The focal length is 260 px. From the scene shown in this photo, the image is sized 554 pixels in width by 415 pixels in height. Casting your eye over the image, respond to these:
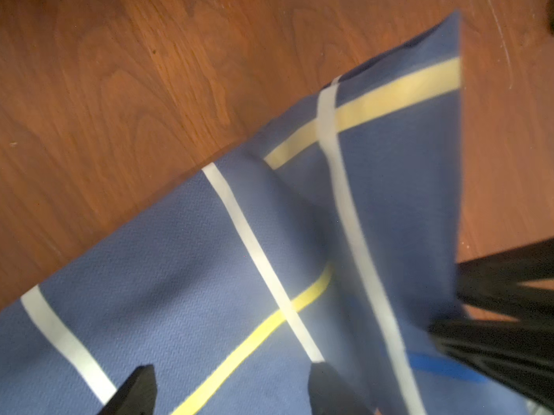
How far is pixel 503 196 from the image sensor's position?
297mm

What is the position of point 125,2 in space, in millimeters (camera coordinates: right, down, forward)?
(-85, -108, 139)

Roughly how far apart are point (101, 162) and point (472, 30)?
0.342m

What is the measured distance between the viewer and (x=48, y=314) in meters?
0.113

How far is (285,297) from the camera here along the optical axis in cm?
17.7

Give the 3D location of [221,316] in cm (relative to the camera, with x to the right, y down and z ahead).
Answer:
(-3.5, 6.3, 15.7)

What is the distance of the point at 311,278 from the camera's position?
0.613 ft

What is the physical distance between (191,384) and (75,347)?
0.066m

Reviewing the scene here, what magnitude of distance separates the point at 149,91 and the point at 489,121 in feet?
1.023

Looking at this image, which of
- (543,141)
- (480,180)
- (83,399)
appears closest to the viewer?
(83,399)

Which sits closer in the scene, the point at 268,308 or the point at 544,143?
the point at 268,308

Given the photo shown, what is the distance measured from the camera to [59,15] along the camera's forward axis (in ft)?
0.405

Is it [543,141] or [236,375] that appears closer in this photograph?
[236,375]

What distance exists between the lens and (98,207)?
0.128 metres

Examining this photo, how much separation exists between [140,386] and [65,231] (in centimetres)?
9.2

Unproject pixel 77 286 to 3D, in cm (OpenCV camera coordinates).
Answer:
(-10.3, 3.8, 12.0)

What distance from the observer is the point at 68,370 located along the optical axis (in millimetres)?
116

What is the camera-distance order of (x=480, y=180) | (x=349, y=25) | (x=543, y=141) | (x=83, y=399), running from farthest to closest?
(x=543, y=141)
(x=480, y=180)
(x=349, y=25)
(x=83, y=399)

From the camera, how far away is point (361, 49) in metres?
0.220

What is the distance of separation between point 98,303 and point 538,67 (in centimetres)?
46.6

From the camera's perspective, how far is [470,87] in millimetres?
280

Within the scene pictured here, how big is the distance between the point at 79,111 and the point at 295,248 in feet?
0.485
